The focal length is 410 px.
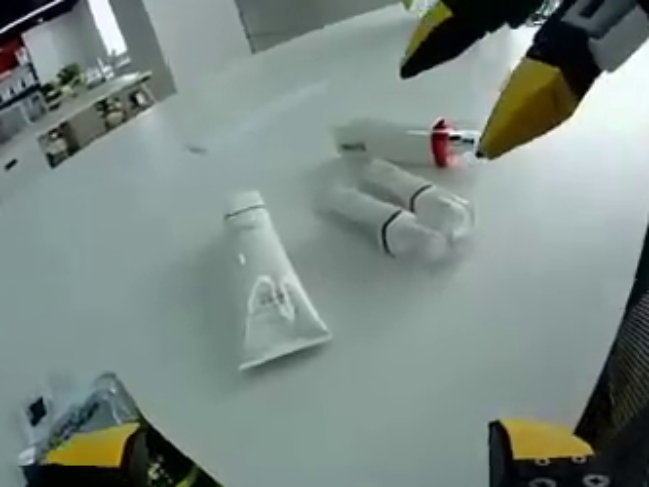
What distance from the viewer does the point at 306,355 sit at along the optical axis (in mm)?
251

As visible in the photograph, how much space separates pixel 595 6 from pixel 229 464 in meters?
0.284

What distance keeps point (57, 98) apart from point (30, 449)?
4.997 metres

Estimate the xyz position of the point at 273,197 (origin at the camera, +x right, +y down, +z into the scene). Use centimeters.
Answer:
(-5.2, -4.7, 42.3)

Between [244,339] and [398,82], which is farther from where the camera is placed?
[398,82]

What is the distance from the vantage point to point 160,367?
0.273m

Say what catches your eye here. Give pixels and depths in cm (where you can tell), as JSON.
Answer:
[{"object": "white table", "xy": [156, 256], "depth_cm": 39.6}, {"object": "white squeeze tube", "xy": [271, 304], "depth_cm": 28.2}, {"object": "red band", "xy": [441, 145]}]

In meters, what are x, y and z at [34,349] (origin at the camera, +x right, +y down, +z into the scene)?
(-0.290, 0.108, 0.328)

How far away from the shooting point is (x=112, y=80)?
2.653 meters

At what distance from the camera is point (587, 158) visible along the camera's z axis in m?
0.330

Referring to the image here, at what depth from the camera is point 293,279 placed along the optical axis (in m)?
0.295

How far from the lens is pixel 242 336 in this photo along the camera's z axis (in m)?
0.270

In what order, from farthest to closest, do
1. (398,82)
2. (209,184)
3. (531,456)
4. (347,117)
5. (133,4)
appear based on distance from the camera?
1. (133,4)
2. (398,82)
3. (347,117)
4. (209,184)
5. (531,456)

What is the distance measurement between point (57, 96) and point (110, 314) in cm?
495.6

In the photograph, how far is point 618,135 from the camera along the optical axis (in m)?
0.347

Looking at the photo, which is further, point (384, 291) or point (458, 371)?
point (384, 291)

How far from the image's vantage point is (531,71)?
138 millimetres

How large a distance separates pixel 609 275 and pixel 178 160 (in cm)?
58.3
